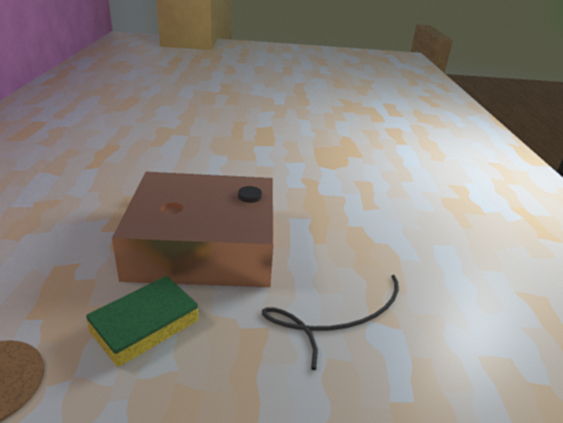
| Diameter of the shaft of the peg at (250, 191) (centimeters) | 3.1 |
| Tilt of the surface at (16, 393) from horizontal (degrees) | 0 |
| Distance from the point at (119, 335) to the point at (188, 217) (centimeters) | 15.9 |
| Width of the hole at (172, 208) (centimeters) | 2.7 |
